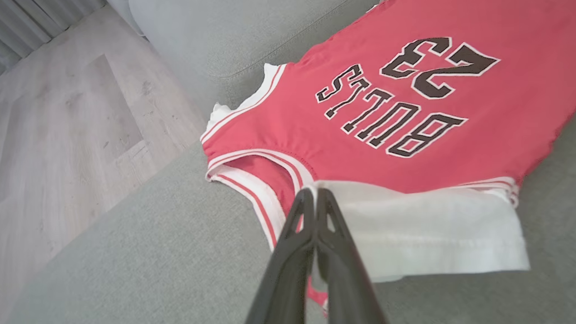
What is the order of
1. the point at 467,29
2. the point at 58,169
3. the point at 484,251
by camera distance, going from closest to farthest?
the point at 484,251 → the point at 467,29 → the point at 58,169

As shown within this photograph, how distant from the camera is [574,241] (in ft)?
0.495

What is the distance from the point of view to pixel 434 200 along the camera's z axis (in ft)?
0.434

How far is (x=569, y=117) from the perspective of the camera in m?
0.181

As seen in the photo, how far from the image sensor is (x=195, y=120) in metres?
1.072

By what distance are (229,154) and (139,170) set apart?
2.795ft

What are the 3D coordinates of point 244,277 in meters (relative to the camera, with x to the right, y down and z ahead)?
(-0.035, 0.092, 0.216)

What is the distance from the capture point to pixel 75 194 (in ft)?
3.462

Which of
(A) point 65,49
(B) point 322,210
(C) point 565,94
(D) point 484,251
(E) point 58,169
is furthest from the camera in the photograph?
(A) point 65,49

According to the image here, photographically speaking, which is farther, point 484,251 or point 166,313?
point 166,313

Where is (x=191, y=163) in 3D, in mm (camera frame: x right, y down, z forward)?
(-116, 2, 343)

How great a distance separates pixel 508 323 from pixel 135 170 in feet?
3.626

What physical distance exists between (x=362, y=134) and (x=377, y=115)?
0.082ft

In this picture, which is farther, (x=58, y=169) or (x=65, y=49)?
(x=65, y=49)

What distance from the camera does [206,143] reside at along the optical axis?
1.116 ft

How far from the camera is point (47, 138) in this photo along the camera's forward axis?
142.4cm

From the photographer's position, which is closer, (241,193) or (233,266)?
(233,266)

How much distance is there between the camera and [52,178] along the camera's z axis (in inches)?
46.35

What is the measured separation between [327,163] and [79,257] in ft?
0.995

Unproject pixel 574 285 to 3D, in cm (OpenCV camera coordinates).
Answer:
(17.4, 7.5, 13.9)

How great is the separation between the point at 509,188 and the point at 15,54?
375.3 centimetres

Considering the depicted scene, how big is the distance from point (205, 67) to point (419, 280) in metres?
0.528

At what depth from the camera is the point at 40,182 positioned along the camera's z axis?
1.199 meters
